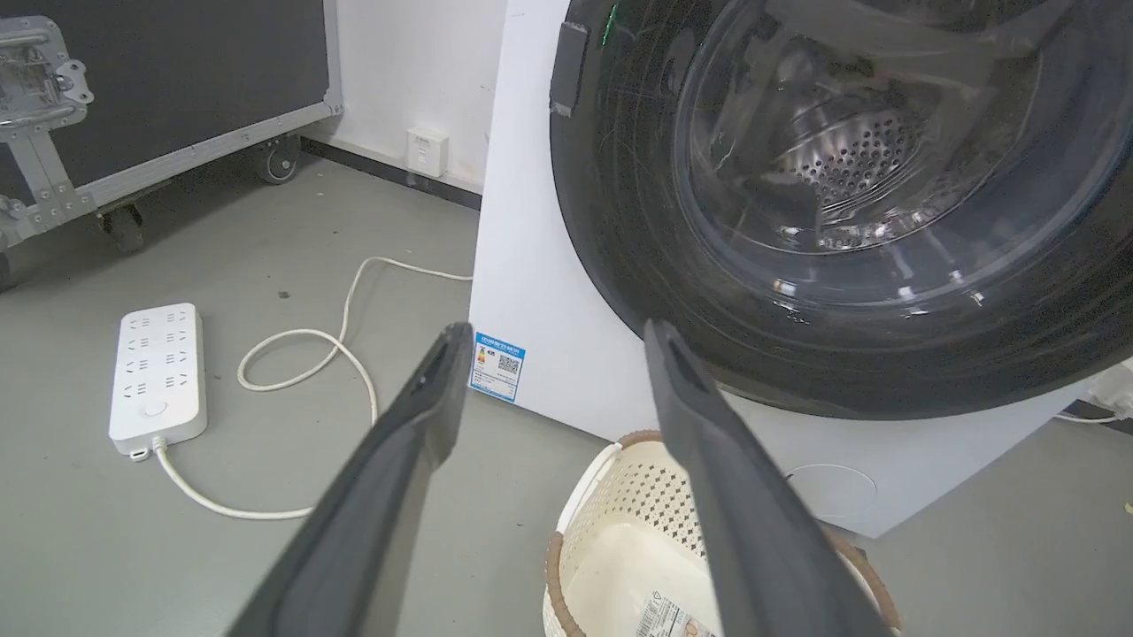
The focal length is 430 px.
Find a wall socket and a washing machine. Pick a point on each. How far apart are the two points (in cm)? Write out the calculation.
Wall socket: pixel (427, 142), depth ≈ 104.3 cm
Washing machine: pixel (816, 178), depth ≈ 37.7 cm
Difference in the image plane ≈ 62.0 cm
Depth difference = 104.3 - 37.7 = 66.6 cm
Total distance = sqrt(difference in the image plane^2 + depth difference^2) = sqrt(62.0^2 + 66.6^2) = 91.0 cm
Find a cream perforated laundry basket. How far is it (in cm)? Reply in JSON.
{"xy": [627, 567], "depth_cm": 50.8}
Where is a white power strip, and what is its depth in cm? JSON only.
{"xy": [159, 410], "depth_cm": 51.7}
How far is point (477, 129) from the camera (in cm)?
100.6
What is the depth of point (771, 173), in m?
0.386
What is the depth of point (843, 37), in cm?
31.5
